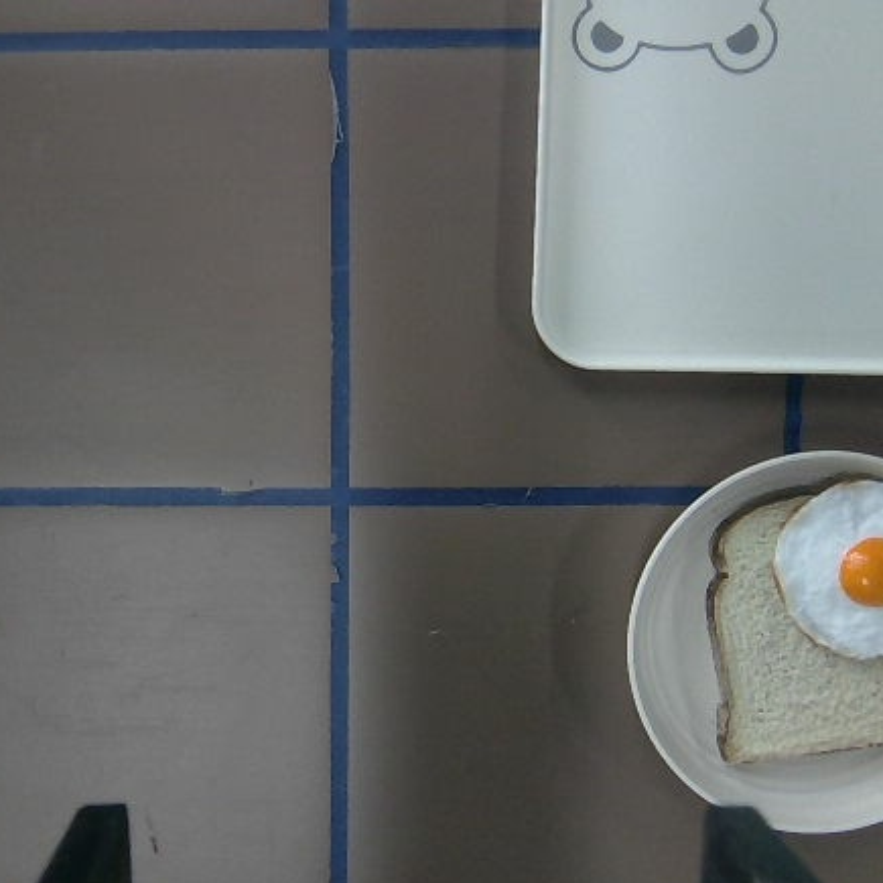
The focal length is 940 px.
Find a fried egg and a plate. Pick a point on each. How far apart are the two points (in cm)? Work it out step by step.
Fried egg: at (865, 559), depth ~ 47.2 cm
Plate: at (847, 790), depth ~ 49.6 cm
Difference in the image plane ~ 12.4 cm
Depth difference = 49.6 - 47.2 = 2.4 cm
Straight-line distance = sqrt(difference in the image plane**2 + depth difference**2) = sqrt(12.4**2 + 2.4**2) = 12.6 cm
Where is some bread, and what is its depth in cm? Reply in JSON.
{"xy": [798, 699], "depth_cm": 48.8}
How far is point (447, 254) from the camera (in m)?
0.494
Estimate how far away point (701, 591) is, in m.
0.497
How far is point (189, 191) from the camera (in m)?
0.493
